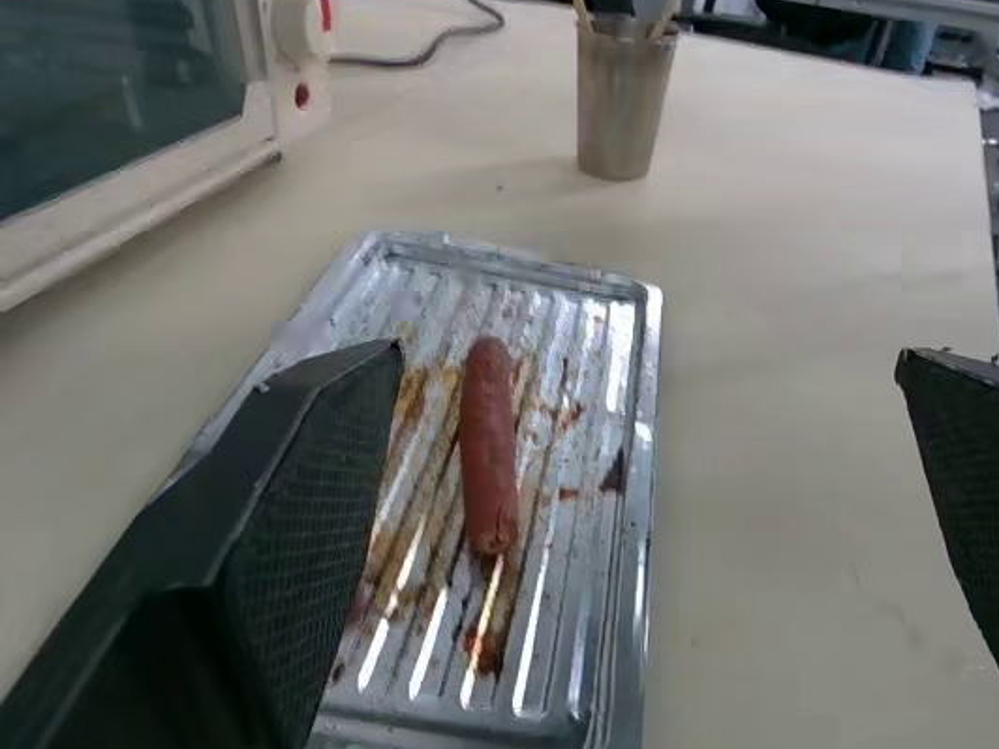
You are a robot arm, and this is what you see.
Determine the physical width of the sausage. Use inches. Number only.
0.7
